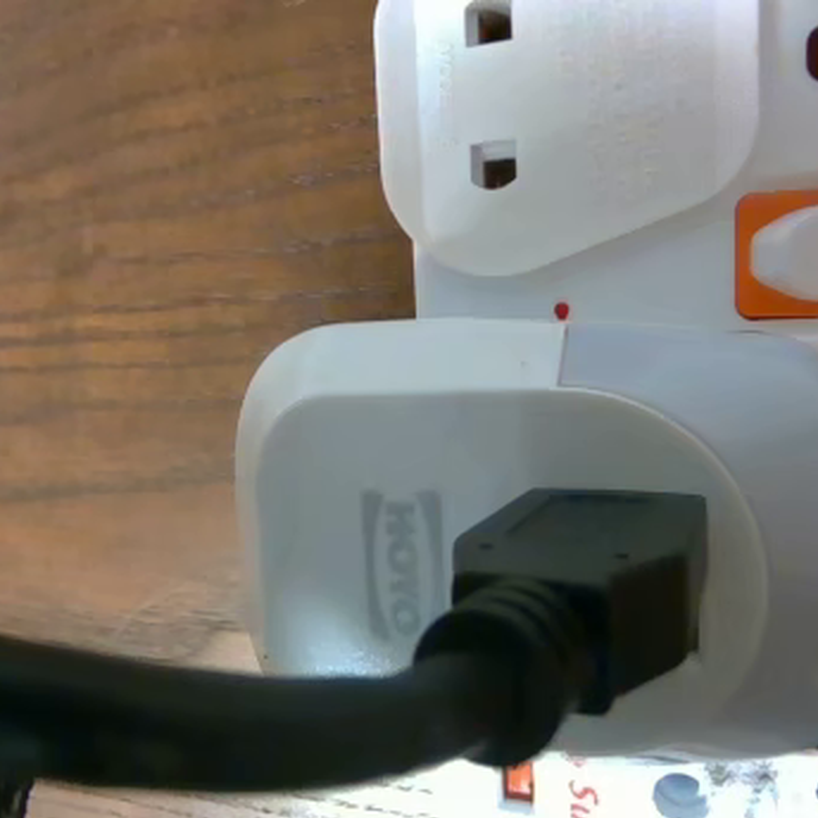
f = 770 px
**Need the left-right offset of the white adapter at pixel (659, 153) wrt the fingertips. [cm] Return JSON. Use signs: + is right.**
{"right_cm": 3.3}

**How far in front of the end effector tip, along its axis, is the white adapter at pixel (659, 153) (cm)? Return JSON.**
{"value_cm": 2.8}

